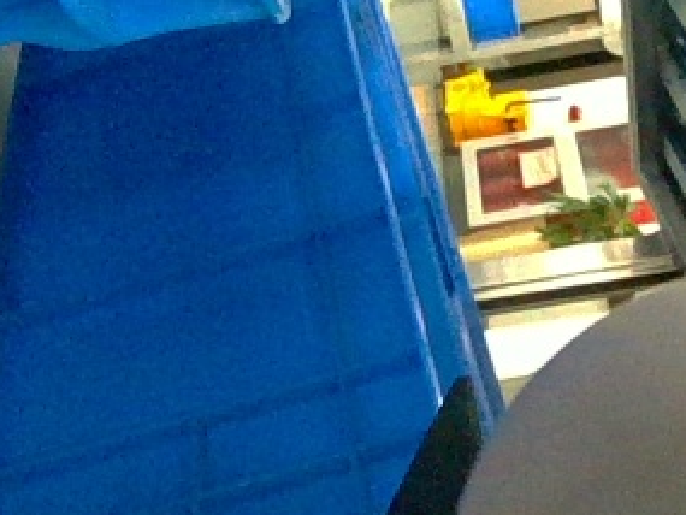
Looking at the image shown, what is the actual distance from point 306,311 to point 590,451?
11.31 inches

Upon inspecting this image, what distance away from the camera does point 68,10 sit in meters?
0.148

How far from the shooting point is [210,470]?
1.069 feet

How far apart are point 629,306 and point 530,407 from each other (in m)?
0.013

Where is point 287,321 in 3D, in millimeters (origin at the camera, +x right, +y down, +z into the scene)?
(-19, 22, 358)

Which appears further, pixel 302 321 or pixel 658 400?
pixel 302 321

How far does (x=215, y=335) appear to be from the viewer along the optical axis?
1.175ft

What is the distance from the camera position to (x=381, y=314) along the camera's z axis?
1.152ft

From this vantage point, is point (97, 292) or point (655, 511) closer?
point (655, 511)

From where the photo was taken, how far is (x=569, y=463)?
0.244 ft

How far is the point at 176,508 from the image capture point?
32.1 centimetres

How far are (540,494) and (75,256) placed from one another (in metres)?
0.349

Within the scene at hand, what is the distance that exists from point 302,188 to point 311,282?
5.0 cm

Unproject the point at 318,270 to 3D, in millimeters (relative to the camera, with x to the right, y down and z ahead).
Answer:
(-8, 4, 371)

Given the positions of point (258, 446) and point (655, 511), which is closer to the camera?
point (655, 511)

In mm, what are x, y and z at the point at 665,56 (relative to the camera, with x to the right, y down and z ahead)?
(418, -262, 1206)

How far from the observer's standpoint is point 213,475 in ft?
1.065

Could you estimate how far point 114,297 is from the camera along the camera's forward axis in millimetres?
381

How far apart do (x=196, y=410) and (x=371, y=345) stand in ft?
0.205

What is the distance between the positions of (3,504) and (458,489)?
11.06 inches

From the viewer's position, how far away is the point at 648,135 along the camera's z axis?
131.5 centimetres
